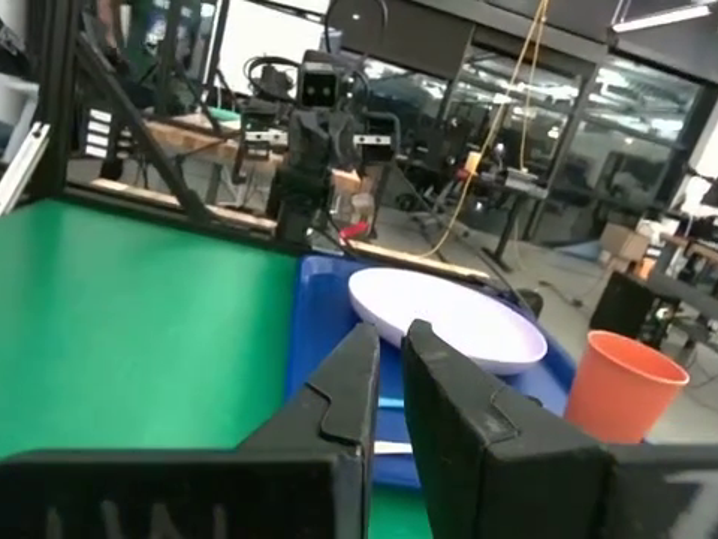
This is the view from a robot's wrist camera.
more remote of the spot at pixel <225, 479> and the plate at <453, 318> ... the plate at <453, 318>
more remote of the spot at pixel <450, 171> and the spot at pixel <33, 122> ... the spot at pixel <450, 171>
more remote of the spot at pixel <235, 381> and the spot at pixel <655, 41> ... the spot at pixel <655, 41>
